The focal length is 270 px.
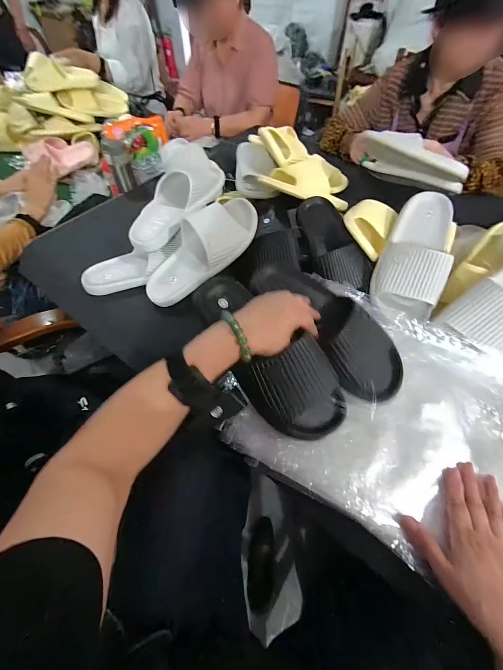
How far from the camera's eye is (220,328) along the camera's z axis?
0.30m

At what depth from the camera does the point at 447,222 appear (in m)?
0.50

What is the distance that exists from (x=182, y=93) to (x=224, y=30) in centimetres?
33.0

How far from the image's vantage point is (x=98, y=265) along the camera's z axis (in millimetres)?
592

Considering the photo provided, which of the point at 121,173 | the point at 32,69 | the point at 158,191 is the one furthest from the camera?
the point at 32,69

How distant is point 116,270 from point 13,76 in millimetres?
1687

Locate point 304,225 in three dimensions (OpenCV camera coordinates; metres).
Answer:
(0.112, -0.230, 0.579)

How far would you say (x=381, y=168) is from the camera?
2.498 ft

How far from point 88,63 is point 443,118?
1.43 m

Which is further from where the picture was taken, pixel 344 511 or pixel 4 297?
pixel 4 297

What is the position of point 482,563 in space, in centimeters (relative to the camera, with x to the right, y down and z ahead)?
(24.9, 24.7, 29.7)

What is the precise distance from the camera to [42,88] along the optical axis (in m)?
1.02

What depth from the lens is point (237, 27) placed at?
103.7cm

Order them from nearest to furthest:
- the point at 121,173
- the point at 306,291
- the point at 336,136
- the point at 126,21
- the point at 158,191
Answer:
1. the point at 306,291
2. the point at 158,191
3. the point at 121,173
4. the point at 336,136
5. the point at 126,21

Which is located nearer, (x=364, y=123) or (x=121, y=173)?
(x=121, y=173)

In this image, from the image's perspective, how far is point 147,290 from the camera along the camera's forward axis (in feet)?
1.80

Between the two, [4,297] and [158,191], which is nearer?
[158,191]

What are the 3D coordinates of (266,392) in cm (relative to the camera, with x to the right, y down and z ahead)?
(1.9, 7.2, 34.3)

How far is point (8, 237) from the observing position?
73.5 centimetres

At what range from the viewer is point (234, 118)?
3.694 feet

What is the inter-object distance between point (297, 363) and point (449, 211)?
17.22 inches

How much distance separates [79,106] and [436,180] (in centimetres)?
132.7

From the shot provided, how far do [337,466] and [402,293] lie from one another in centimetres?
31.1
